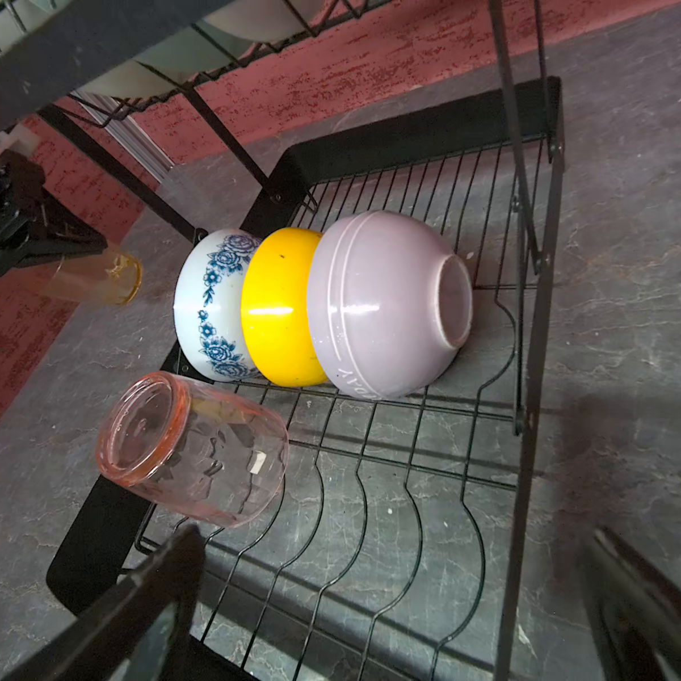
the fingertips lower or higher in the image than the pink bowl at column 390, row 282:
lower
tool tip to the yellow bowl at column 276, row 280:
177 mm
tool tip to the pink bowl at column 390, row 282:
129 mm
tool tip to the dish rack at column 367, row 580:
171 mm
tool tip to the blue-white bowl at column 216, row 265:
230 mm
